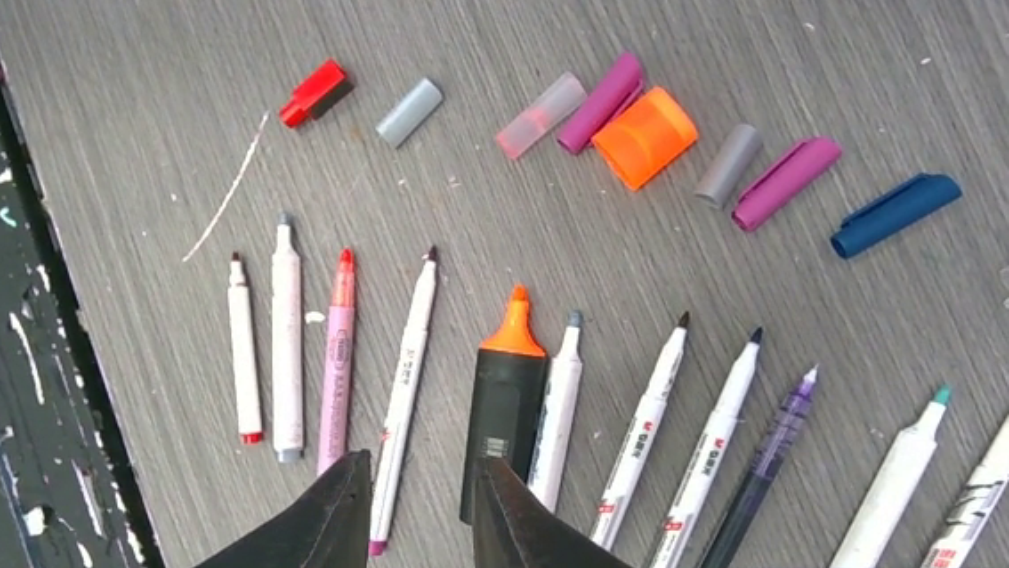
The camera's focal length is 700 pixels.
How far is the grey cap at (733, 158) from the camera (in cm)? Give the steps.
Real size ≈ 3.1 cm
Edge pixels: (708, 200), (753, 127)
Apparent size = √((753 - 708)² + (200 - 127)²) = 86 px
Depth = focal length × real size / apparent size = 700 × 3.1 / 86 = 25.2 cm
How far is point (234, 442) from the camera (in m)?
0.327
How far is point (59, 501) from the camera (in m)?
0.350
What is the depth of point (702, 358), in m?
0.275
